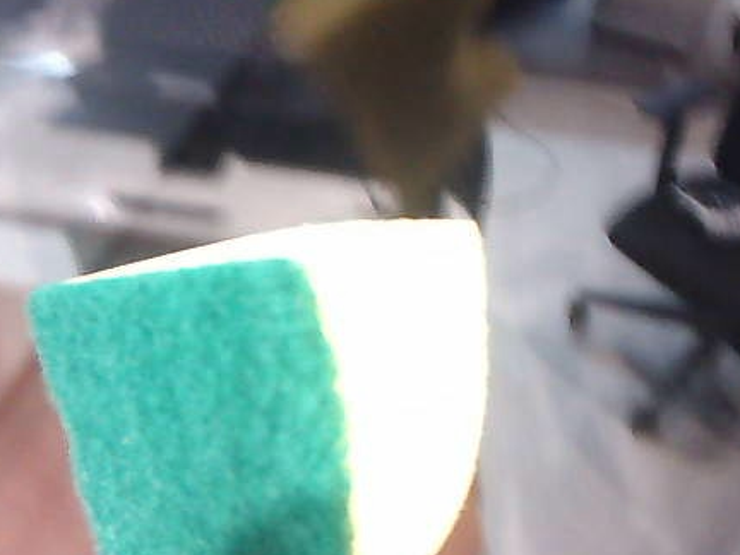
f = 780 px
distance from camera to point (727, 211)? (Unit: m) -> Maybe 1.638 m.
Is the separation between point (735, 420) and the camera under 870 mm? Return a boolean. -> false
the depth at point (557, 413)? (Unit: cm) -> Roughly 176.2 cm from the viewpoint.
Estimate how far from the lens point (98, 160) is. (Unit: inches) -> Estimated at 40.4 in.
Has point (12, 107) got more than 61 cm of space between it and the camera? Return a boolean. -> true
